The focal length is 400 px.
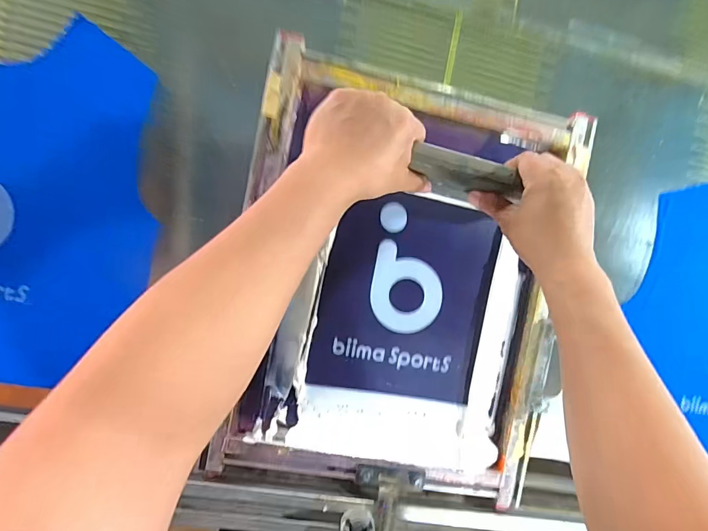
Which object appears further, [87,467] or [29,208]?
[29,208]

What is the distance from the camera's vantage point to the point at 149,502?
7.61 inches

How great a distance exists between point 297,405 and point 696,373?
21.47 inches

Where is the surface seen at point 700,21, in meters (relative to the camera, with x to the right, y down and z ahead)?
(0.468, -0.329, 0.526)

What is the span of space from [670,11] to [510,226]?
0.430 metres

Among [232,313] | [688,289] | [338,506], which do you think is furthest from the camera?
[688,289]

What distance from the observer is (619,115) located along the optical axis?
523 millimetres

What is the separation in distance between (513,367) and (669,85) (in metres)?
0.438

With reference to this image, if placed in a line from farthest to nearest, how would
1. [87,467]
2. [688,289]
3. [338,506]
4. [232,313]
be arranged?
[688,289] > [338,506] > [232,313] > [87,467]

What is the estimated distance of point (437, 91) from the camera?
1.593 feet

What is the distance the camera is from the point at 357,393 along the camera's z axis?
49.9cm

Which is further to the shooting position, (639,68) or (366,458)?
(639,68)

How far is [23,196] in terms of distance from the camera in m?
0.496

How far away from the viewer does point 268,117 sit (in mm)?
475

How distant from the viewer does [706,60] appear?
528mm

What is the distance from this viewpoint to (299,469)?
1.534 feet

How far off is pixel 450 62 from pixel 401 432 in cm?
47.0

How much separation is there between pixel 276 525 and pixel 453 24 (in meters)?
0.645

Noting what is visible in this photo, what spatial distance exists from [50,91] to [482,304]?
1.831ft

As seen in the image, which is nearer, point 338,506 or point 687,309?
point 338,506

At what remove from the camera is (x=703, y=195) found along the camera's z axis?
1.710 feet

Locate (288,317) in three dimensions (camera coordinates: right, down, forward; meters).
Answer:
(-0.077, 0.064, 0.494)

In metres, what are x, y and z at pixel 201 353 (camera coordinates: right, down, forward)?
(-0.086, 0.051, 0.237)
